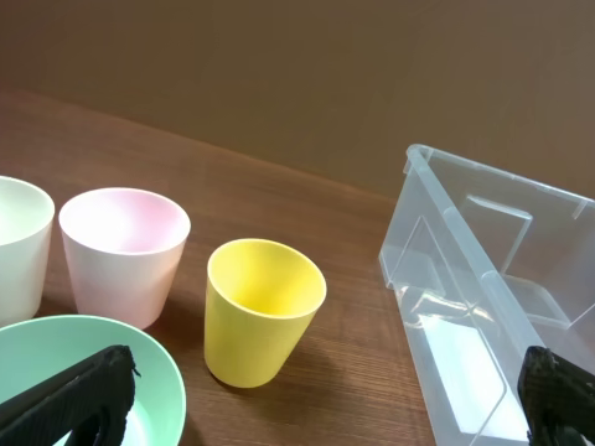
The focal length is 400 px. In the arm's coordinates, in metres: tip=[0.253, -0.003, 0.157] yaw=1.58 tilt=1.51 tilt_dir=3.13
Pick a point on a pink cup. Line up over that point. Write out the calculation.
Pink cup: pixel (125, 227)
Spot straight below the gripper: below the picture
Gap right in the picture ≈ -0.117 m
Gap up in the picture ≈ 0.188 m
Picture right, in the arm's axes = (cos(yaw), sin(yaw)) = (cos(1.58), sin(1.58)) = (-0.009, 1.000)
Picture up, in the arm's axes = (-sin(yaw), cos(yaw)) = (-1.000, -0.009)
Move = gap right × picture right + gap up × picture up = -0.117 × (-0.009, 1.000) + 0.188 × (-1.000, -0.009) = (-0.187, -0.119) m
New position = tip + move = (0.253, -0.003) + (-0.187, -0.119) = (0.066, -0.122) m
Length of the move = √((-0.187)² + (-0.119)²) = 0.222 m
Already lined up (within 0.02 m)? 0.222 ≥ 0.02, so no
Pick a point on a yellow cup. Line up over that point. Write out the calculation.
Yellow cup: pixel (267, 283)
Spot straight below the gripper: below the picture
Gap right in the picture ≈ -0.007 m
Gap up in the picture ≈ 0.172 m
Picture right, in the arm's axes = (cos(yaw), sin(yaw)) = (cos(1.58), sin(1.58)) = (-0.009, 1.000)
Picture up, in the arm's axes = (-sin(yaw), cos(yaw)) = (-1.000, -0.009)
Move = gap right × picture right + gap up × picture up = -0.007 × (-0.009, 1.000) + 0.172 × (-1.000, -0.009) = (-0.172, -0.009) m
New position = tip + move = (0.253, -0.003) + (-0.172, -0.009) = (0.081, -0.012) m
Length of the move = √((-0.172)² + (-0.009)²) = 0.172 m
Already lined up (within 0.02 m)? 0.172 ≥ 0.02, so no
